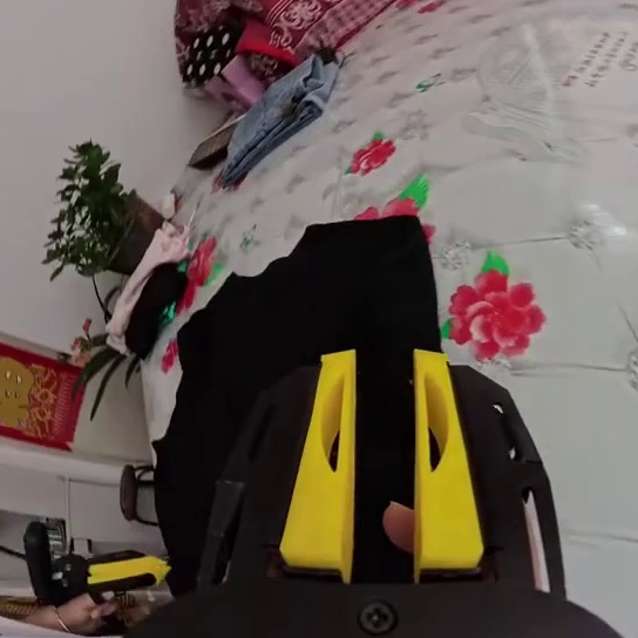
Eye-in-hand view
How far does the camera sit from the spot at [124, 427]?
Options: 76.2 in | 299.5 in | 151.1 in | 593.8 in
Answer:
76.2 in
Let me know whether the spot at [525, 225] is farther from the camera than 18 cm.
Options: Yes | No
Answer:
Yes
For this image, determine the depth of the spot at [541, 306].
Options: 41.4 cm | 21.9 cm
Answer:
21.9 cm
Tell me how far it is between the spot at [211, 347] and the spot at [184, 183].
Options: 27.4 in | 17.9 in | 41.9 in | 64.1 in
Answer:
41.9 in
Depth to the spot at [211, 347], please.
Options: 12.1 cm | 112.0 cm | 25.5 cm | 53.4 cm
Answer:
53.4 cm
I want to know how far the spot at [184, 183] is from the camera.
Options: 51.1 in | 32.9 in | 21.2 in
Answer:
51.1 in
